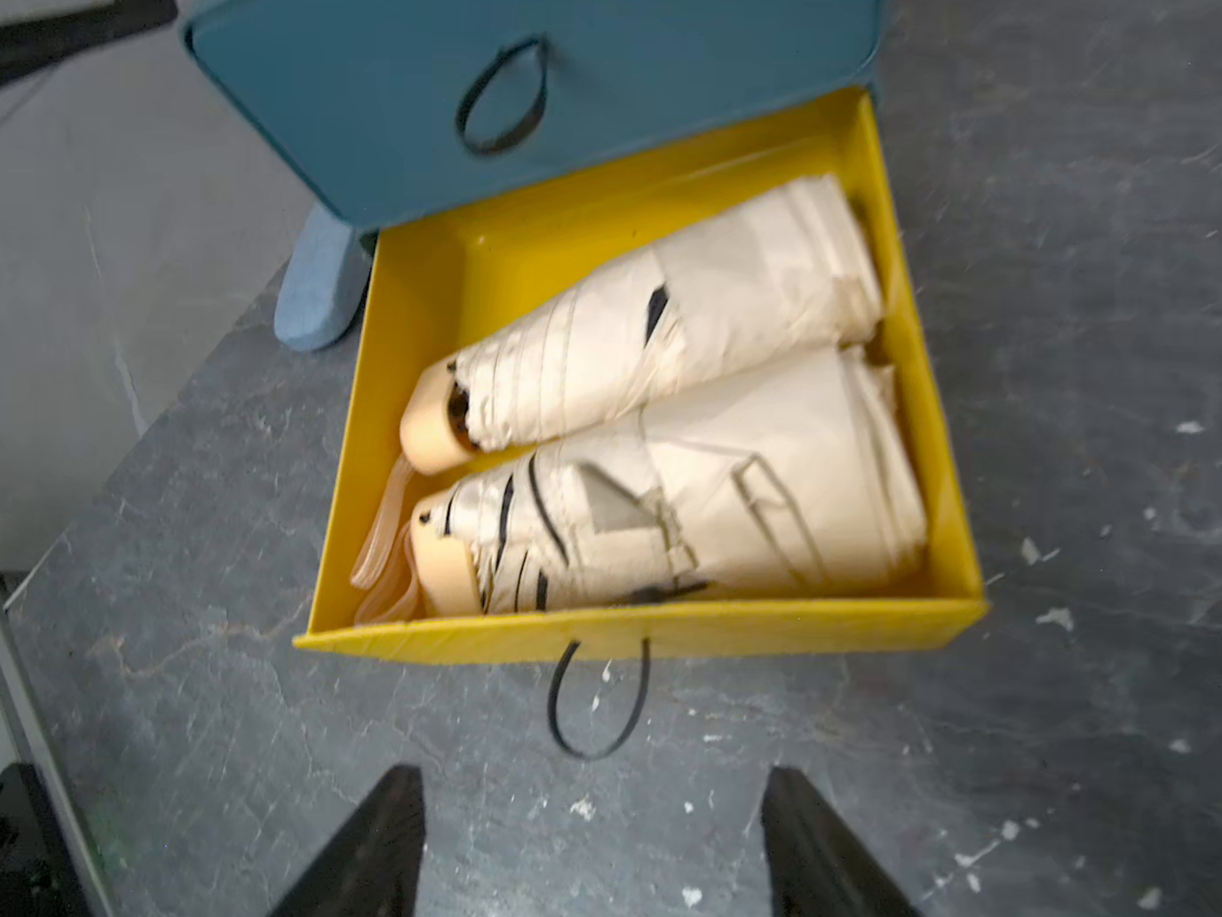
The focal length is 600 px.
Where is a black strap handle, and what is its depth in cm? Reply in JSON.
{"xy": [527, 123], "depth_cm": 16.7}
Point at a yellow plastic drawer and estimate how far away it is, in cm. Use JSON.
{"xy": [468, 267], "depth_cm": 29.1}
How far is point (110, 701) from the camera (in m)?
0.38
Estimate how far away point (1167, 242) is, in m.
0.27
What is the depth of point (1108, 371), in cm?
25.7
